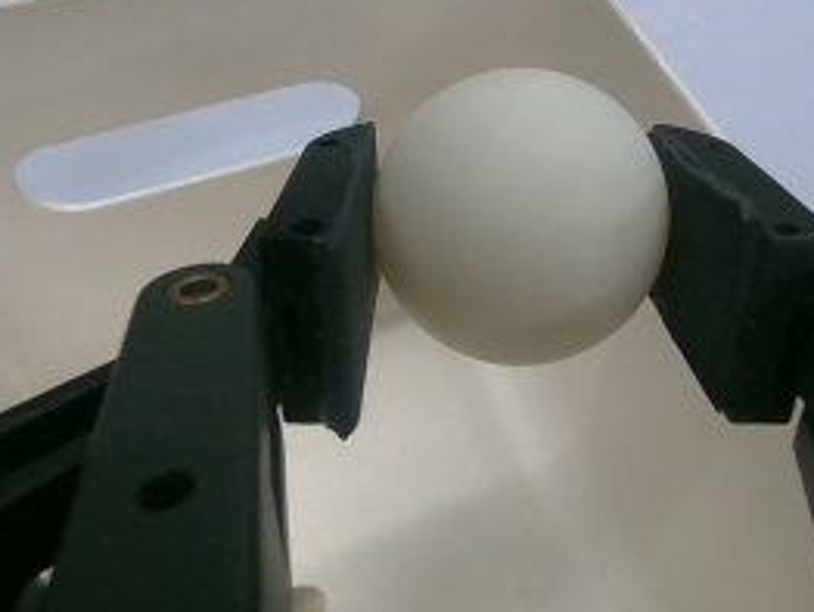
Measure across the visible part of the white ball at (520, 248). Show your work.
Real size ≈ 4.5 cm
Edge pixels: (520, 69), (520, 361)
Apparent size = 361 − 69 = 292 px
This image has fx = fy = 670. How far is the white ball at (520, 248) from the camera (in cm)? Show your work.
Depth = focal length × real size / apparent size = 670 × 4.5 / 292 = 10.3 cm
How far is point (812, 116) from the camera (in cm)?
31.9
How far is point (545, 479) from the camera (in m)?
0.219
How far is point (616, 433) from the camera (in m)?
0.200
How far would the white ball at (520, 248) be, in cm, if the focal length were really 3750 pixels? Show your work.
Depth = focal length × real size / apparent size = 3750 × 4.5 / 292 = 57.8 cm
